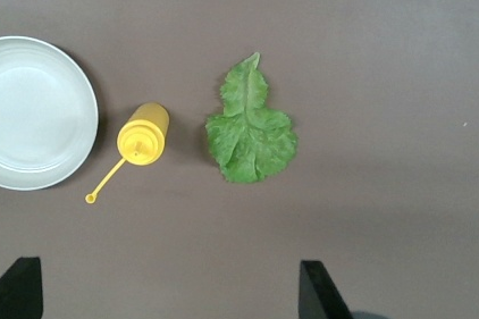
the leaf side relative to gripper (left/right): Right
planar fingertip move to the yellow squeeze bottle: Left by 5 cm; up by 0 cm
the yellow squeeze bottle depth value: 44 cm
